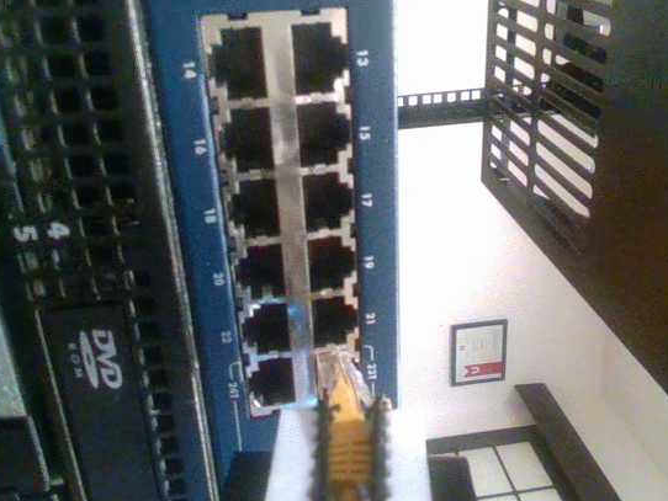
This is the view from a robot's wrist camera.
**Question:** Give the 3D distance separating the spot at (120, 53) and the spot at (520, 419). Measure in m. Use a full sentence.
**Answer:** The 3D distance between the spot at (120, 53) and the spot at (520, 419) comes to 5.030 meters.

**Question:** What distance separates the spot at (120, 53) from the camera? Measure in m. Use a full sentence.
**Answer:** From the lens, the spot at (120, 53) is about 0.119 meters away.

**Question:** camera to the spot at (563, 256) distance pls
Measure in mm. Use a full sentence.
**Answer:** In this image, the depth of the spot at (563, 256) is roughly 458 millimeters.

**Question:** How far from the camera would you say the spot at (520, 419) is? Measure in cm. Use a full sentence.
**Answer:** Along the camera's viewing axis, the spot at (520, 419) is 485.8 centimeters out.

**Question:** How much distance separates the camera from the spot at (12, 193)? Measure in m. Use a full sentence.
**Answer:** In camera coordinates, the spot at (12, 193) has a depth of 0.125 meters.

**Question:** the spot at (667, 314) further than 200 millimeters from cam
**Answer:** yep

